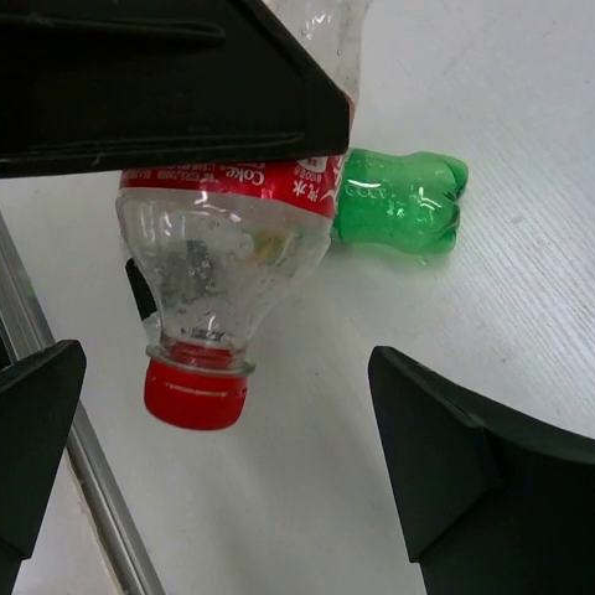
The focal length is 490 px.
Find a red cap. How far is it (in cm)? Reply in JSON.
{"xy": [189, 399], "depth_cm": 14.3}
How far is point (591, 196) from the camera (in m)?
0.296
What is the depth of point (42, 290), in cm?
45.4
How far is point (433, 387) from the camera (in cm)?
10.8
